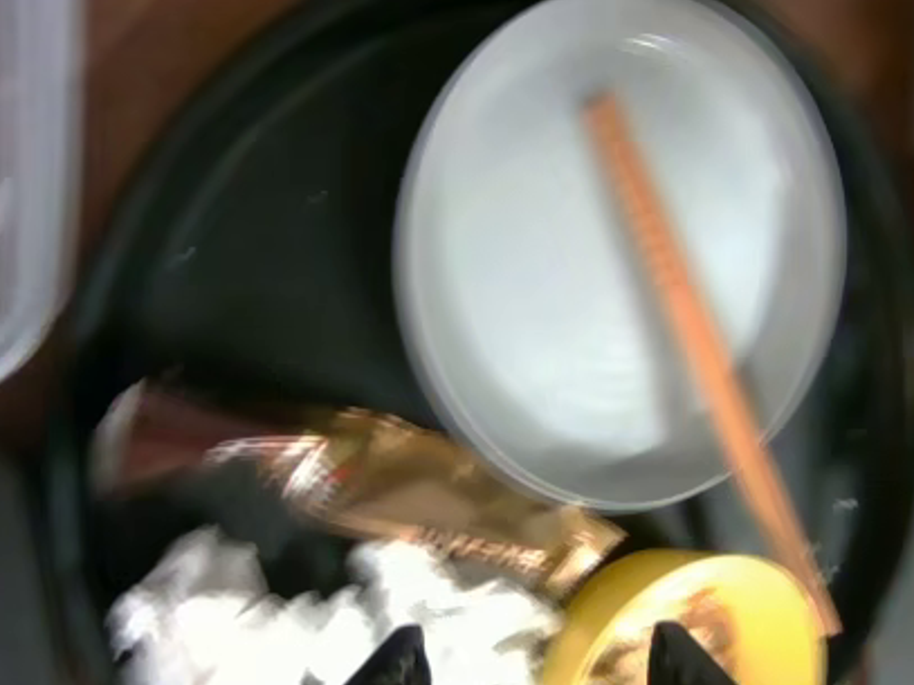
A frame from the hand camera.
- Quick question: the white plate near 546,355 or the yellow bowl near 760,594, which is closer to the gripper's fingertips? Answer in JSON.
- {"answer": "white plate"}
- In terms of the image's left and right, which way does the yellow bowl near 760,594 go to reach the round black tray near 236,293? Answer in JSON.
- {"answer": "left"}
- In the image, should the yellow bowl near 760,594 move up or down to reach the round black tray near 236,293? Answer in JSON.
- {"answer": "up"}
